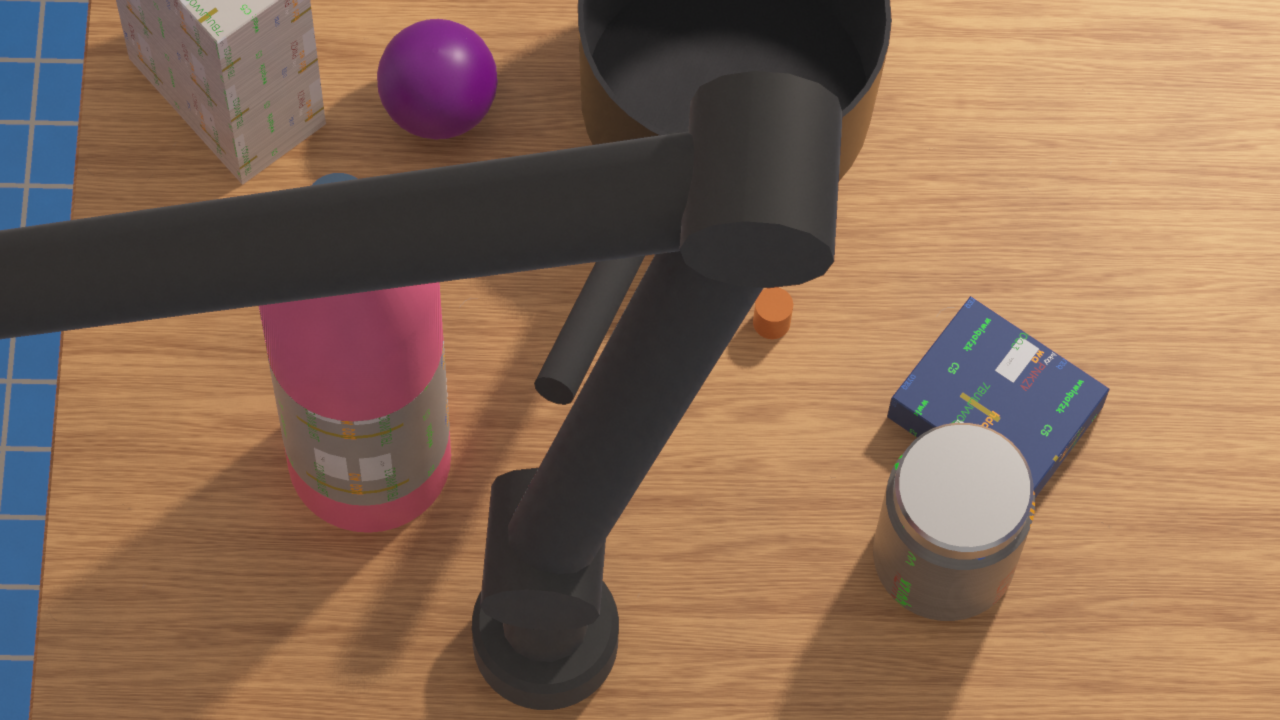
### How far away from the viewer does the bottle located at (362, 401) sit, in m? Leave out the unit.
1.72

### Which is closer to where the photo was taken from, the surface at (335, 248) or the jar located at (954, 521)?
surface at (335, 248)

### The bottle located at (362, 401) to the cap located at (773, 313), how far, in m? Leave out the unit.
0.29

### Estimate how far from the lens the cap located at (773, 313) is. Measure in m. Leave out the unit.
1.91

